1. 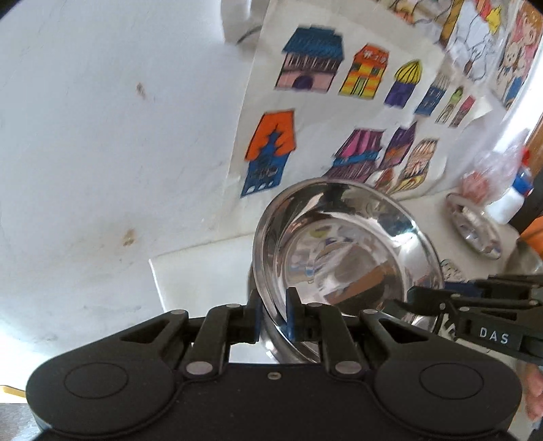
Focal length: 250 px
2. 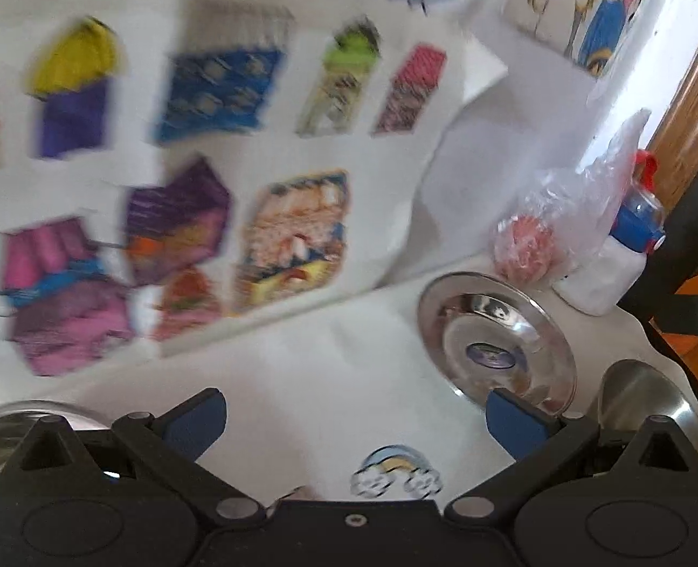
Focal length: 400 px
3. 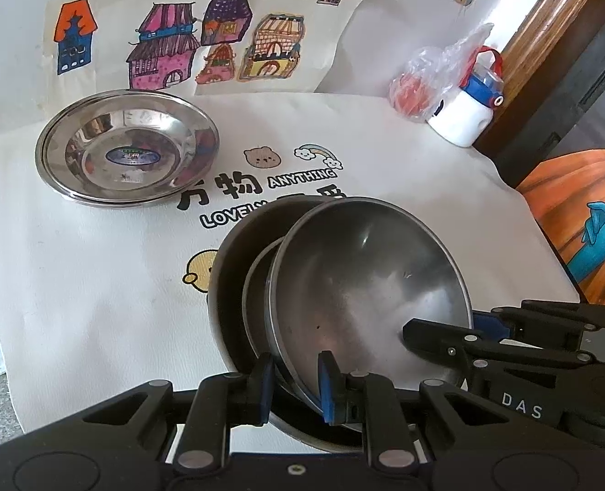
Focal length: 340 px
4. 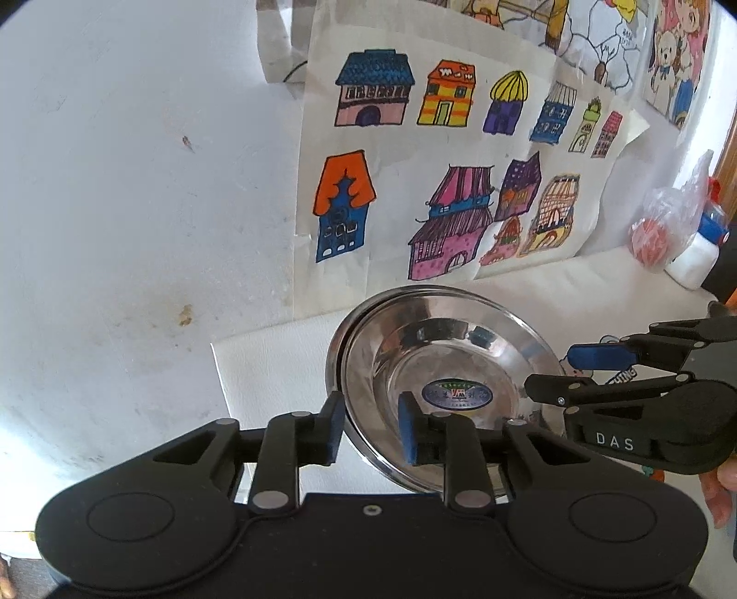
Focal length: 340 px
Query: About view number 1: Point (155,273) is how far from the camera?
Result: roughly 20.1 cm
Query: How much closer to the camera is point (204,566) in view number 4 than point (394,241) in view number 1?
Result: 17.6 cm
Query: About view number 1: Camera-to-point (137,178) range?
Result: roughly 15.2 cm
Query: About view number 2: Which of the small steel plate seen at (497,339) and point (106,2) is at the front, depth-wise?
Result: point (106,2)
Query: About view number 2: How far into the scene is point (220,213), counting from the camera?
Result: roughly 19.8 cm
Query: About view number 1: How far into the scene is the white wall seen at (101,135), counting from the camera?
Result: roughly 11.5 cm
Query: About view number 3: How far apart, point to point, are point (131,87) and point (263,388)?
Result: roughly 36.1 cm
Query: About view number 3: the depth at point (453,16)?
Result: roughly 46.9 cm
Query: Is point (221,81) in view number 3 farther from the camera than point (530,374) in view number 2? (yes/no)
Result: yes
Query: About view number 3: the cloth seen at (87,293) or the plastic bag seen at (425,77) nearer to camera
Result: the cloth
